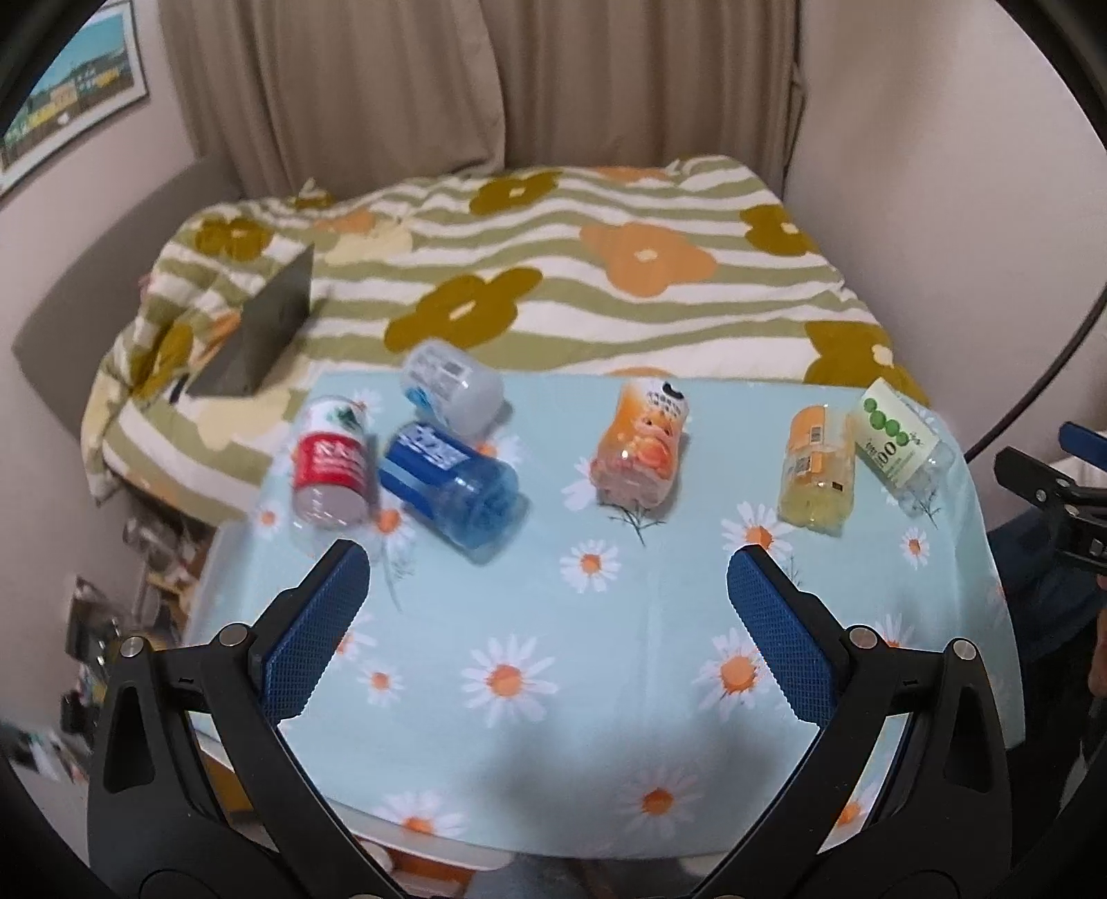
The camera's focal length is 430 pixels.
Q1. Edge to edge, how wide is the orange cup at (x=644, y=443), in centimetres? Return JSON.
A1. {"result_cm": 5.5}

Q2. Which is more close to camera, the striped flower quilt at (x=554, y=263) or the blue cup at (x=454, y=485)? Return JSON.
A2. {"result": "blue cup"}

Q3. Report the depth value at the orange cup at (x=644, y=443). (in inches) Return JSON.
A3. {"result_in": 10.8}

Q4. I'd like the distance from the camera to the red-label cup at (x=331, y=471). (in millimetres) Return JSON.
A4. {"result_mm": 281}

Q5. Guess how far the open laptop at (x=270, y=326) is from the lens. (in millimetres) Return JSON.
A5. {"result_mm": 686}

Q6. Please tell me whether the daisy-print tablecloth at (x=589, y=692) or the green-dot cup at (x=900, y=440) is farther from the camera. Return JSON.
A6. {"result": "green-dot cup"}

